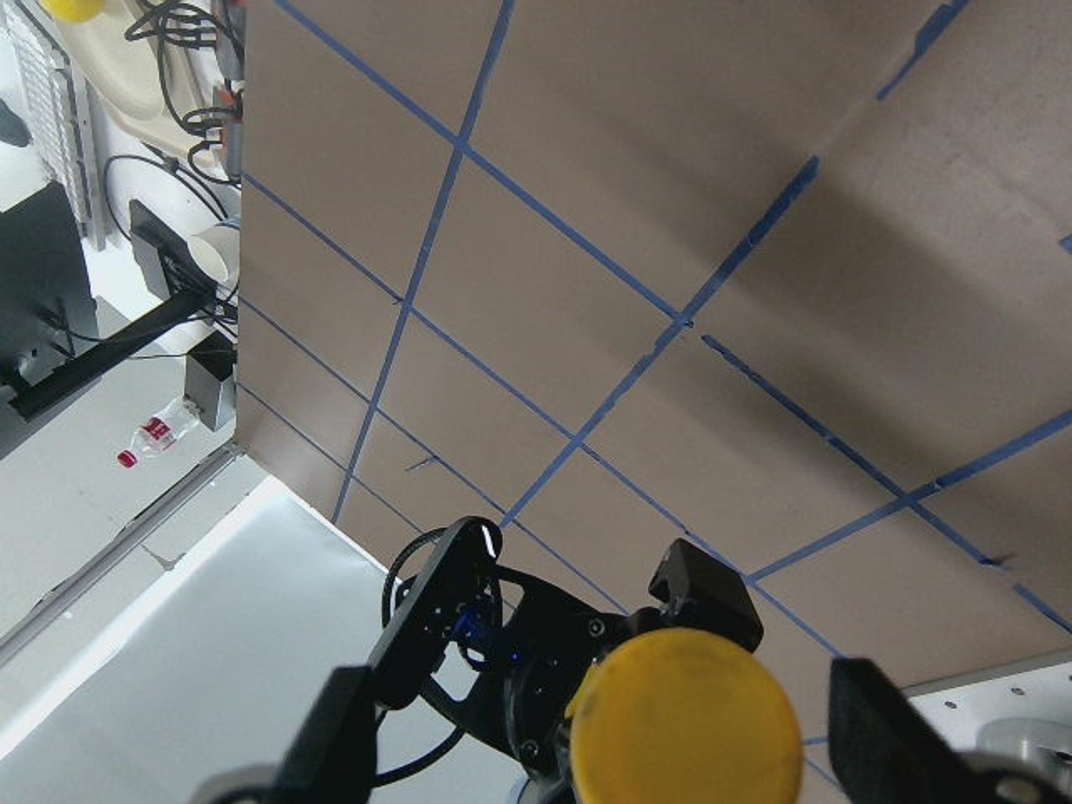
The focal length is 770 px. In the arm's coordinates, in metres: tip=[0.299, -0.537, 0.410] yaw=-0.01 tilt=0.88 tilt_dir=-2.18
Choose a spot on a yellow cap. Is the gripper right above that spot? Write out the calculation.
Yellow cap: pixel (682, 721)
Where the gripper would land: (997, 49)
Offset right in the image: about 0.019 m (as if seen from straight overhead; perspective puts the point's pixel left of the landing spot)
Offset up in the image: about 0.018 m (as if seen from straight overhead; perspective puts the point's pixel below the landing spot)
Image right, in the arm's axes = (cos(yaw), sin(yaw)) = (cos(-0.01), sin(-0.01)) = (1.000, -0.010)
Image up, in the arm's axes = (-sin(yaw), cos(yaw)) = (0.010, 1.000)
Move = offset right * image right + offset up * image up = 0.019 * (1.000, -0.010) + 0.018 * (0.010, 1.000) = (0.019, 0.018) m
Target = tip + move = (0.299, -0.537) + (0.019, 0.018) = (0.318, -0.519) m
Length of the move = sqrt(0.019^2 + 0.018^2) = 0.026 m
Lined up (within 0.02 m)? 0.026 >= 0.02, so no
